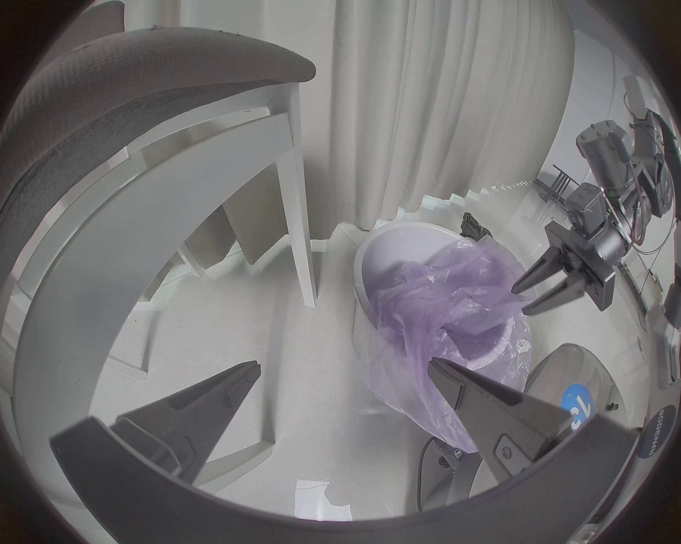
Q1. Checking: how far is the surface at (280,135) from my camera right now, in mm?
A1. 151 millimeters.

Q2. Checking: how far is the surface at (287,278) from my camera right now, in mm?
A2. 519 millimeters.

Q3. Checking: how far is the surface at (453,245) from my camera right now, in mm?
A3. 270 millimeters.

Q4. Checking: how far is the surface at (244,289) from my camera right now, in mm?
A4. 482 millimeters.

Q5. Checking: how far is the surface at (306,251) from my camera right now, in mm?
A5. 308 millimeters.

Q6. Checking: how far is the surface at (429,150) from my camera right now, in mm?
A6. 489 millimeters.

